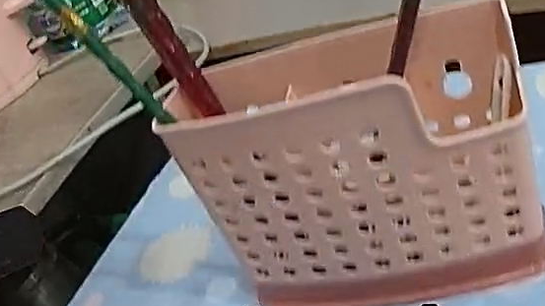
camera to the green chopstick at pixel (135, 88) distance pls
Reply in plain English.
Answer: The estimated depth of the green chopstick at pixel (135, 88) from the camera is 30.7 centimeters.
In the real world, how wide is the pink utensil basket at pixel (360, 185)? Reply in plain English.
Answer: The pink utensil basket at pixel (360, 185) is approximately 17.7 centimeters in width.
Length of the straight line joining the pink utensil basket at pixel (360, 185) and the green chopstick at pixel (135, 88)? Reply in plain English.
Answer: As the crow flies, the pink utensil basket at pixel (360, 185) to the green chopstick at pixel (135, 88) is 12.8 centimeters.
